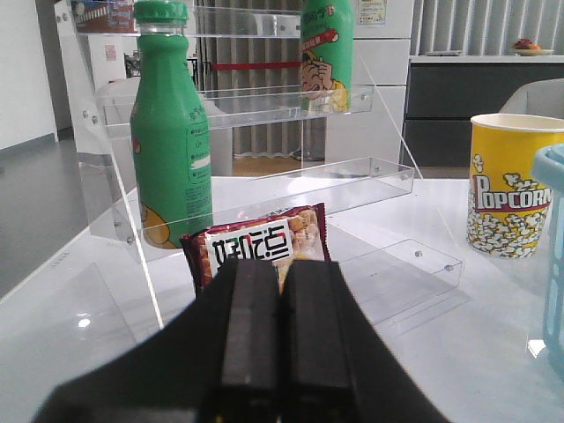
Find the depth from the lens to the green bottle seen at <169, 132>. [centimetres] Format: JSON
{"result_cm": 35.2}
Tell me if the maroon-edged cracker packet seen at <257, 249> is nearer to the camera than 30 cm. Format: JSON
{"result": false}
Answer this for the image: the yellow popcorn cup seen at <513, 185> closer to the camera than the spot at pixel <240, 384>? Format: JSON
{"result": false}
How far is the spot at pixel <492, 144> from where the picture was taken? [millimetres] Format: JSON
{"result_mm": 538}
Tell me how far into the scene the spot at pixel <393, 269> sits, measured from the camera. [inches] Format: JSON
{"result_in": 21.8}
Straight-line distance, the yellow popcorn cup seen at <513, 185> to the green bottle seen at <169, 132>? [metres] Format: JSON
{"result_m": 0.422}
